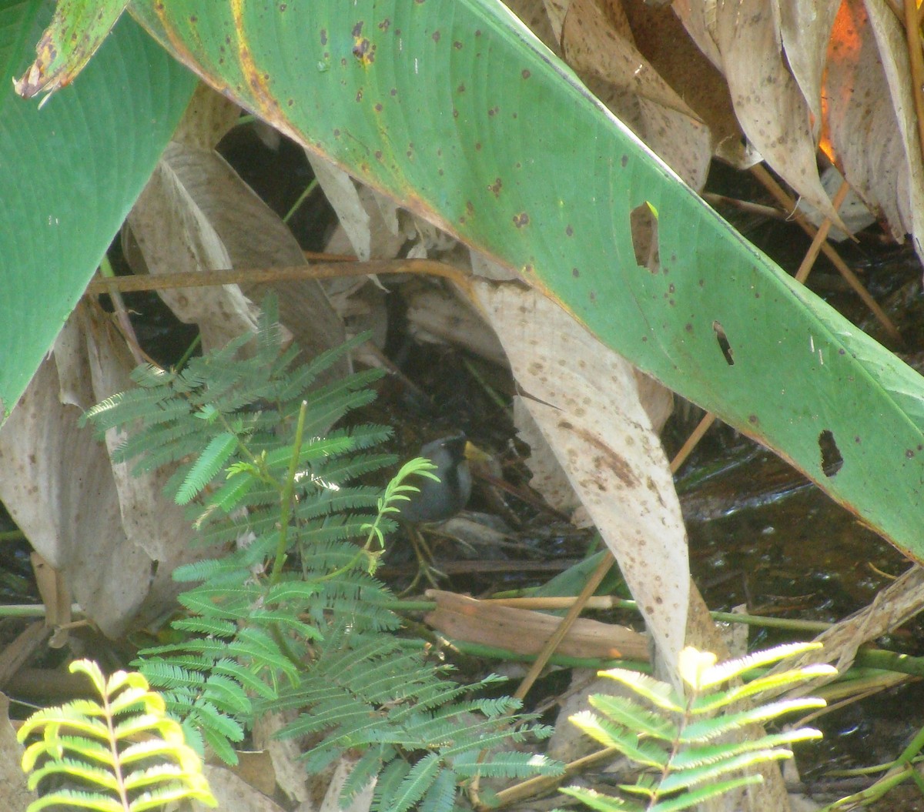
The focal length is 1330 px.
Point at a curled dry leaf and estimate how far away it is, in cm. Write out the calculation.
Pixel: (600, 447)
Edges: (517, 286), (684, 644)
Size in pixels = sqrt((684 - 517)**2 + (644 - 286)**2) = 395 px
Actual size ~ 32.7 cm
Depth = focal length * actual size / size in pixels = 1330 * 32.7 / 395 = 110.1 cm
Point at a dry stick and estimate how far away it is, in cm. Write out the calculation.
Pixel: (278, 273)
Edges: (87, 287), (463, 273)
Size in pixels = sqrt((463 - 87)**2 + (287 - 273)**2) = 376 px
Actual size ~ 36.4 cm
Depth = focal length * actual size / size in pixels = 1330 * 36.4 / 376 = 128.8 cm
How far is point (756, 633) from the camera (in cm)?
136.3
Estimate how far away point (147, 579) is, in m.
1.380
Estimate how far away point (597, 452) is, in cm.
110.1
